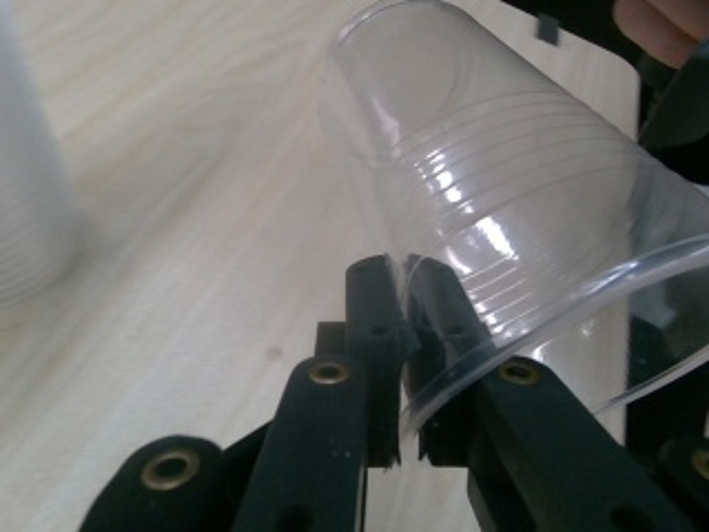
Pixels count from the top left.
Input: For this image, determine the depth of the spot at [7, 473].
Output: 0.148m
Input: For this image, determine the depth of the spot at [517, 41].
Output: 0.391m
Input: For this image, determine the depth of the spot at [211, 158].
Output: 0.241m
Input: For this image, determine the depth of the spot at [317, 129].
Output: 0.272m
Input: For this image, determine the depth of the spot at [293, 41].
Output: 0.316m
Input: For this image, determine the depth of the spot at [109, 176].
Output: 0.220m
